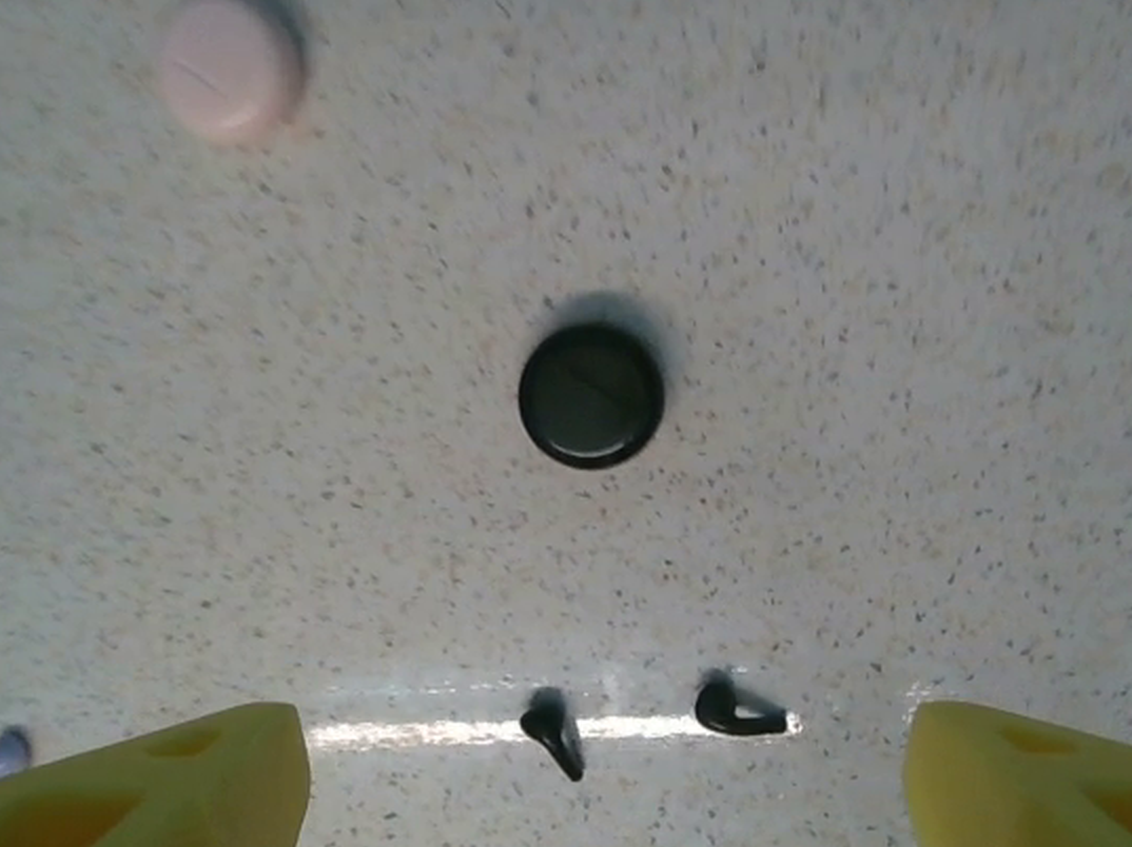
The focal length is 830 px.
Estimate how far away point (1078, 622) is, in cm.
27.3
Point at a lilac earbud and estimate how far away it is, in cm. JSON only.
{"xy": [7, 751], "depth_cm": 34.4}
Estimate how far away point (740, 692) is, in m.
0.294
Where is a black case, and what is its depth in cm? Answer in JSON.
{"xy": [591, 395], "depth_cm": 26.8}
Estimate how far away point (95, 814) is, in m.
0.071
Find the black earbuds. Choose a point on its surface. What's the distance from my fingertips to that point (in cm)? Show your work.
Where the fingertips would meet: pixel (603, 742), depth ~ 9.3 cm
Black earbuds: pixel (553, 732), depth ~ 29.9 cm
Ahead = object depth - fingertip depth = 29.9 - 9.3 = 20.6 cm
Right of the fingertips ~ -1.5 cm
Down from the fingertips ~ 7.3 cm
Straight-line distance = sqrt(ahead**2 + right**2 + down**2) = sqrt(20.6**2 + (-1.5)**2 + 7.3**2) = 21.9 cm
